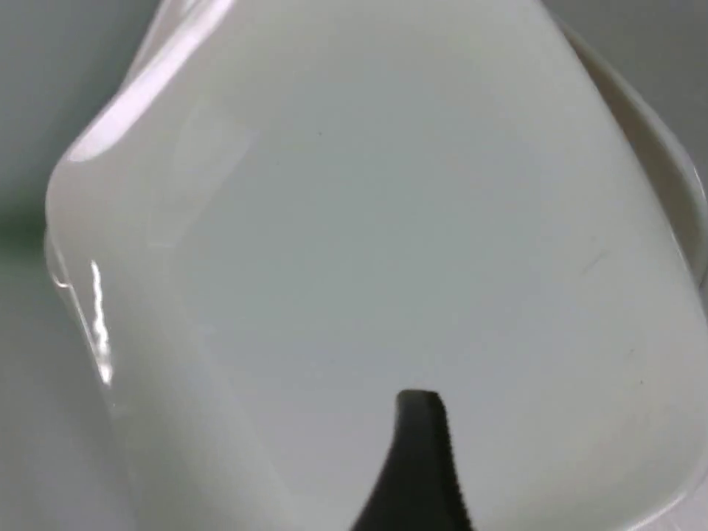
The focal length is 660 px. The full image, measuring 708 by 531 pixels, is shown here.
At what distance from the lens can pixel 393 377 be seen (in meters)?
0.230

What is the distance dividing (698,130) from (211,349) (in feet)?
0.640

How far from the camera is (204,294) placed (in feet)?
0.916

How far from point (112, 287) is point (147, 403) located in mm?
56

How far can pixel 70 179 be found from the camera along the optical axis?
0.301 m

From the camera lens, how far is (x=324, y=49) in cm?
22.9

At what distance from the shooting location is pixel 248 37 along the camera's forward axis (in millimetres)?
246

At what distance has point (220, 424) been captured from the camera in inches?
10.76

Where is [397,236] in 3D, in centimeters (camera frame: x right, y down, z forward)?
(1.5, -1.0, 22.6)

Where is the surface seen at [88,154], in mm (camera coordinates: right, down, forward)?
(-119, -50, 297)

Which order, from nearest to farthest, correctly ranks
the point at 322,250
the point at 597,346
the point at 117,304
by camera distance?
the point at 597,346 < the point at 322,250 < the point at 117,304

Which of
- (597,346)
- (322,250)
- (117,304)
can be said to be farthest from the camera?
(117,304)

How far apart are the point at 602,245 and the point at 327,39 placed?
0.112 m

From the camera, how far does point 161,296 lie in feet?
0.963

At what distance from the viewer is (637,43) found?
219mm

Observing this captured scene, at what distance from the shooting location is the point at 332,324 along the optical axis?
24.4cm

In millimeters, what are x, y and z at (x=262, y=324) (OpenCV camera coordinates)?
(-36, 24, 262)

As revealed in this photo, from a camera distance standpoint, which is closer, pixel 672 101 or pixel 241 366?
pixel 672 101

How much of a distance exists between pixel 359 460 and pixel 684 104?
0.521 ft

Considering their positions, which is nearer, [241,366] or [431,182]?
[431,182]

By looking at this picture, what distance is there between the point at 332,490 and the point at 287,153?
126 mm

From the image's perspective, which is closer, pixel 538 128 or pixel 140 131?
pixel 538 128

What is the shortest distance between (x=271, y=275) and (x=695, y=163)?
15.0 centimetres
